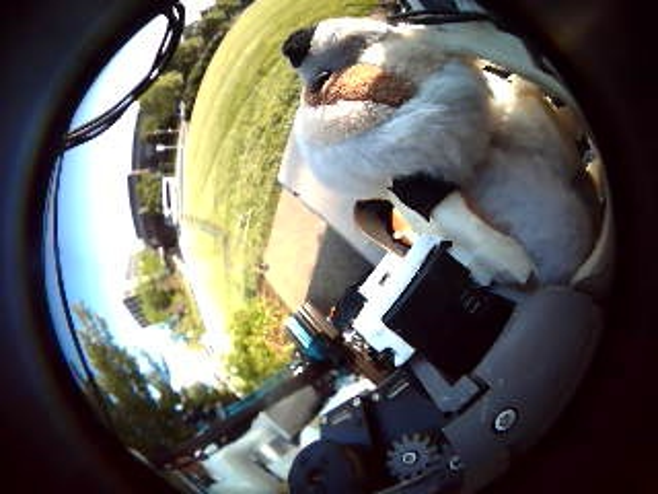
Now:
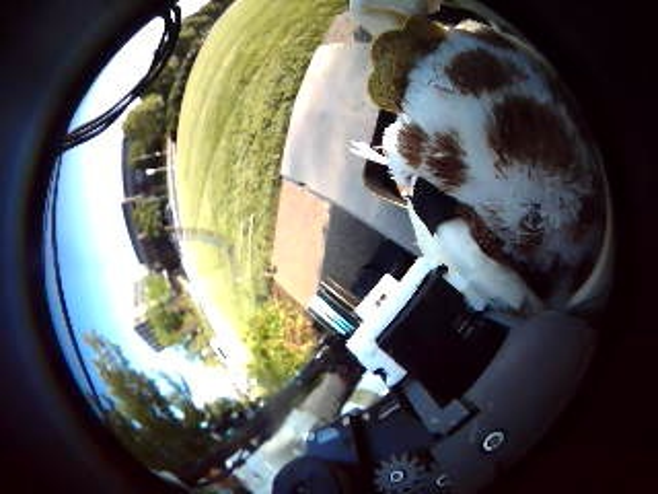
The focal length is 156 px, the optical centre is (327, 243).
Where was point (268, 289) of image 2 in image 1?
[257, 285]
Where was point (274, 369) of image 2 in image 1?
[253, 365]
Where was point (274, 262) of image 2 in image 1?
[267, 260]
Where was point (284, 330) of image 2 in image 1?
[268, 328]
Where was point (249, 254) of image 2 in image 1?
[244, 247]
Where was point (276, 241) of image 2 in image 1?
[271, 240]
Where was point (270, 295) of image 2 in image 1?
[259, 291]
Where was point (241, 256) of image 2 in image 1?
[236, 247]
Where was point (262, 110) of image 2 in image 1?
[274, 104]
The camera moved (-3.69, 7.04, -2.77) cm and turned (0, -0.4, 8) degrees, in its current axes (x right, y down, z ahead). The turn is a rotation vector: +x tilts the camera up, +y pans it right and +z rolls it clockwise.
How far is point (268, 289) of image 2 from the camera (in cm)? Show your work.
In image 1: (257, 285)
Lens distortion: small
Without the rotation = (257, 285) rotated by (0, 0.4, -8) degrees = (265, 294)
Shift in y = 294 − 289 = 5 px, too small to triangulate
Depth ≈ 232.8 cm
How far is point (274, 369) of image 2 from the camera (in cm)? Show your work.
In image 1: (253, 365)
Lens distortion: too large to triangulate
Depth ≈ 149.6 cm
